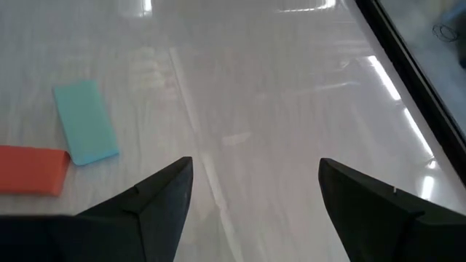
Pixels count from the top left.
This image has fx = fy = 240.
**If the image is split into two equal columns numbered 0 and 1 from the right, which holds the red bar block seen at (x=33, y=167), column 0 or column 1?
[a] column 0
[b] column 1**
[b] column 1

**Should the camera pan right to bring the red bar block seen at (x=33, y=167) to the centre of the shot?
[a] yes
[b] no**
[b] no

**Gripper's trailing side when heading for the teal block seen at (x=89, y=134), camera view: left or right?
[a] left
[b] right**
[b] right

